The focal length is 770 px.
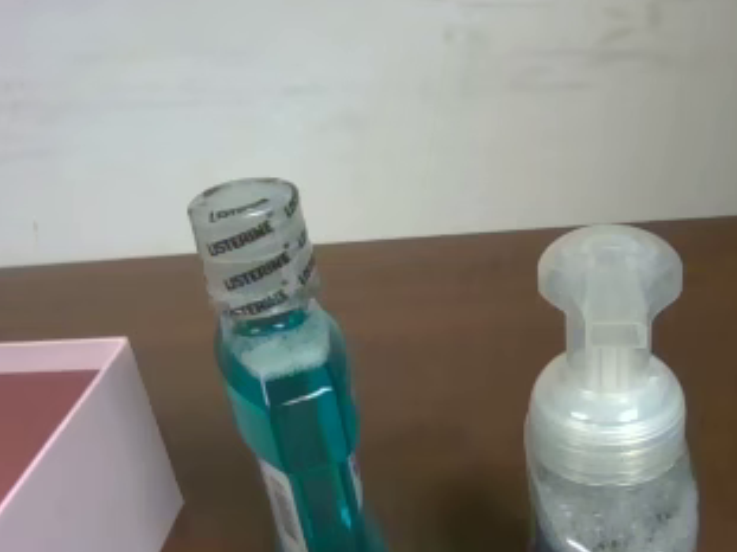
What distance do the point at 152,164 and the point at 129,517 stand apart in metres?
0.366

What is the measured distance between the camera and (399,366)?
458mm

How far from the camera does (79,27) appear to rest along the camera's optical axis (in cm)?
59.2

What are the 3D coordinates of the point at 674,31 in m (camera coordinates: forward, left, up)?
(0.537, -0.220, 0.176)

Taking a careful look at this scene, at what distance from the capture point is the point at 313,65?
1.914 feet

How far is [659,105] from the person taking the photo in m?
0.561

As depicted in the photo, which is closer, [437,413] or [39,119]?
[437,413]

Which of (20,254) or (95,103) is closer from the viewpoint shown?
(95,103)

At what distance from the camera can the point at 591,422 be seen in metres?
0.178

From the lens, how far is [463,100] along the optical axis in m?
0.581

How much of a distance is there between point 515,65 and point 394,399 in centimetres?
27.8

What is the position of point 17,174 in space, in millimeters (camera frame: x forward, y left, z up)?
(650, 272, 79)

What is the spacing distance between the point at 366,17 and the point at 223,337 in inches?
15.25

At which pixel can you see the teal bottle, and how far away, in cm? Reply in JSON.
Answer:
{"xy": [290, 463], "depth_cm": 22.7}

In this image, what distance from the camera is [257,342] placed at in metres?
0.225

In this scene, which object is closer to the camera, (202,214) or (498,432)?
(202,214)

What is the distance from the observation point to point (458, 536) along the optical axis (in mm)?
327

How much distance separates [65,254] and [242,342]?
1.650 feet
